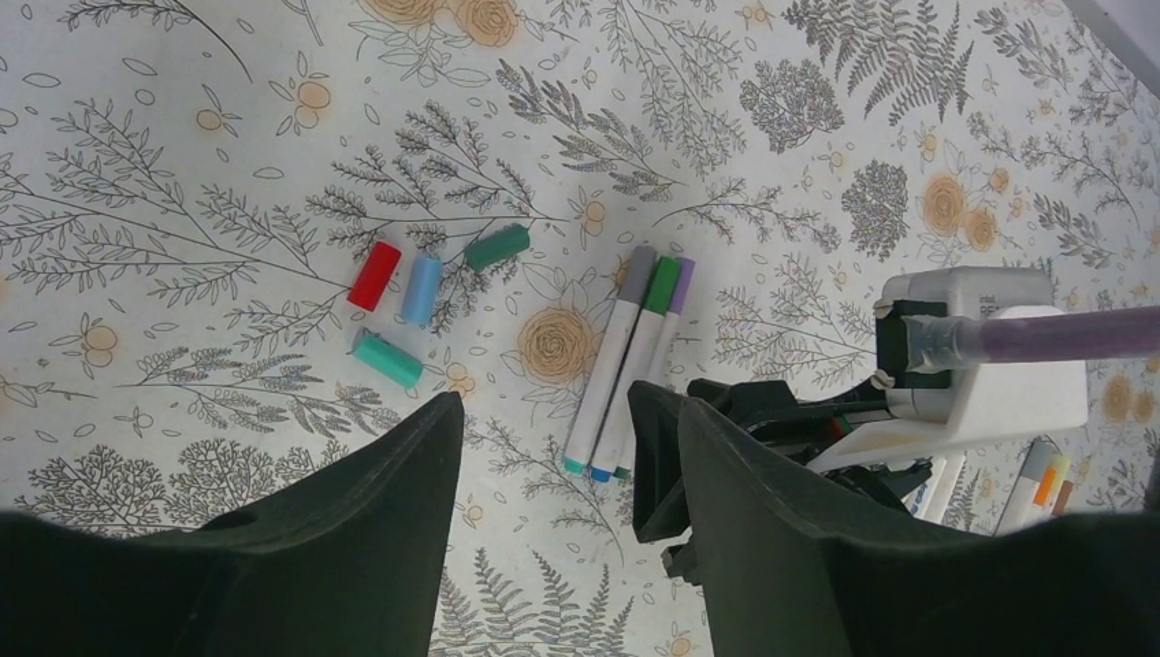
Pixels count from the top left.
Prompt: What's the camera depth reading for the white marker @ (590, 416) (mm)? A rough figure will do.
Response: 304 millimeters.

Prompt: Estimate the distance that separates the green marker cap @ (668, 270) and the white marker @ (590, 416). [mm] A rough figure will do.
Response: 86 millimeters.

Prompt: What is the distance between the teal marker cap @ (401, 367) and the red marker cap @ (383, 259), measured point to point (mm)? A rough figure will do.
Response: 49 millimeters.

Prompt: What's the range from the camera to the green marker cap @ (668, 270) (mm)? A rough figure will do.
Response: 308 millimeters.

